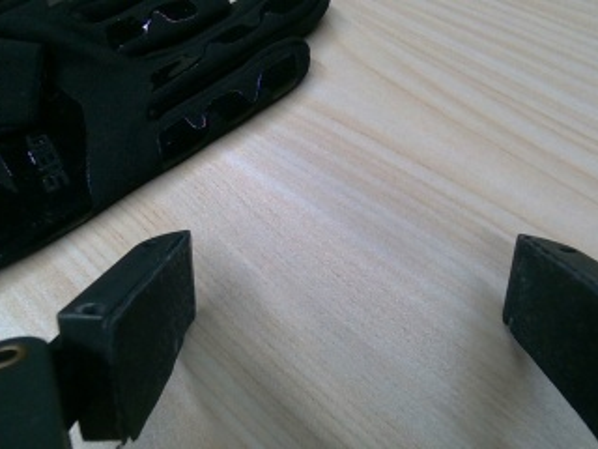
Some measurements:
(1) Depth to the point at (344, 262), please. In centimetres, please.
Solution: As far as I can tell, the point at (344, 262) is 11.0 centimetres from the camera.
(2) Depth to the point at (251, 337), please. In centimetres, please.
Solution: As far as I can tell, the point at (251, 337) is 10.1 centimetres from the camera.
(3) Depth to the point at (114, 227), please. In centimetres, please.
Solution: As far as I can tell, the point at (114, 227) is 11.7 centimetres from the camera.
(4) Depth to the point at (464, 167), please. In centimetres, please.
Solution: As far as I can tell, the point at (464, 167) is 12.4 centimetres from the camera.
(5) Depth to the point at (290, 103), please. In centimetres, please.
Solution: As far as I can tell, the point at (290, 103) is 13.9 centimetres from the camera.
